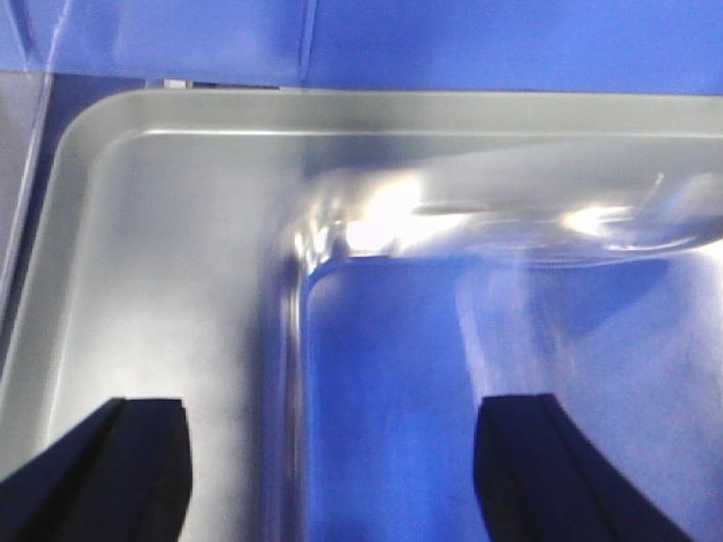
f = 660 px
Along the optical axis, what's the offset from the blue bin wall at pixel (380, 18) to the point at (683, 137)? Answer: 0.052 m
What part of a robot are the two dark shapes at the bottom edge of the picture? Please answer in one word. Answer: Gripper
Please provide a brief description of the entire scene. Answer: The photo is a close view of a shiny, silver-coloured metal object with a raised rim and rounded corners, showing bright highlights and blue areas. A blue surface runs along the top of the picture. Two dark gripper fingers extend into view from the bottom.
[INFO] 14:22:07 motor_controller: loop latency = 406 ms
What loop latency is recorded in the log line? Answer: 406 ms
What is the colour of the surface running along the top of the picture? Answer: The surface is blue.
